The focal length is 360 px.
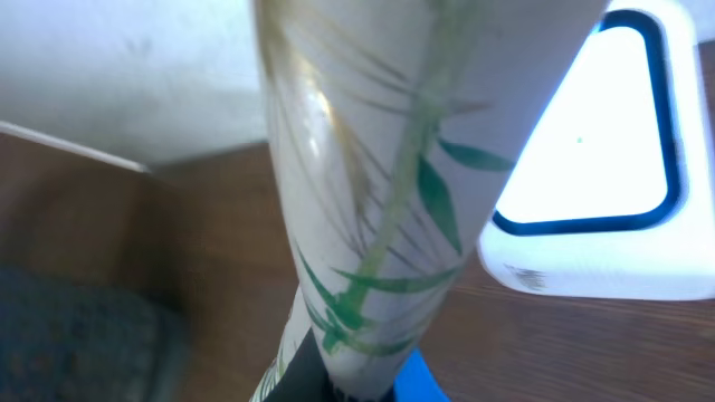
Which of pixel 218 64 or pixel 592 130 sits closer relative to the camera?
pixel 592 130

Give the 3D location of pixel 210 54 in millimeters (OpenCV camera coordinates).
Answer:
(-118, -120, 297)

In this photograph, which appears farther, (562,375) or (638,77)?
(562,375)

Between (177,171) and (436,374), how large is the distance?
21.71 inches

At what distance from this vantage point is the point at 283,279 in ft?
1.196

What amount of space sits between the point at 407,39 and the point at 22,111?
0.624 metres

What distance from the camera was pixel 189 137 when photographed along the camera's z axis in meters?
0.504

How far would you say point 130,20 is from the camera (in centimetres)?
27.1

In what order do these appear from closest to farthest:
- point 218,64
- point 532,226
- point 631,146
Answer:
point 631,146
point 532,226
point 218,64

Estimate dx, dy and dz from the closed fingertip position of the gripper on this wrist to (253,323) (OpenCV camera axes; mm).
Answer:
(-106, 94, 284)

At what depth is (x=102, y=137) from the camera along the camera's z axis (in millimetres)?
557

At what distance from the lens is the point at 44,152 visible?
63.9 centimetres

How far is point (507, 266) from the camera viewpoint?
177mm

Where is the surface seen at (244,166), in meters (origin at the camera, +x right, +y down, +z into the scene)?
(-0.145, -0.044, 0.476)

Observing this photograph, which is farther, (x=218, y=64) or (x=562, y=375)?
(x=218, y=64)

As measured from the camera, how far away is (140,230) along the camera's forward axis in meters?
0.666

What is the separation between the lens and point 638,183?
137mm

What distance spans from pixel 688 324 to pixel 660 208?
78 mm

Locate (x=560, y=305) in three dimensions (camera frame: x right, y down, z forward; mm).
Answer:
(117, 60, 204)

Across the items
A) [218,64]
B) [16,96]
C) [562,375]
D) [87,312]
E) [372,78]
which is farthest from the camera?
[16,96]

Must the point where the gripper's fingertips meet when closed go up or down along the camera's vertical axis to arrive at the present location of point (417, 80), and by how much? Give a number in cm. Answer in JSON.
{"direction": "up", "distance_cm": 5.6}

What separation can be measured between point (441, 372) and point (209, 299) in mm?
316

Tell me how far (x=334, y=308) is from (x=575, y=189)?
13.1 cm

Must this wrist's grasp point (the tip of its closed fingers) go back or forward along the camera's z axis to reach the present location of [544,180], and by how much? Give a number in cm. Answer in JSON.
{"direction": "forward", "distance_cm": 6.4}

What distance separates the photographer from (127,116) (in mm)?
461

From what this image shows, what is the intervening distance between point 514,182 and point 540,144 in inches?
0.79

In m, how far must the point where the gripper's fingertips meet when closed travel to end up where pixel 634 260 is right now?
0.122
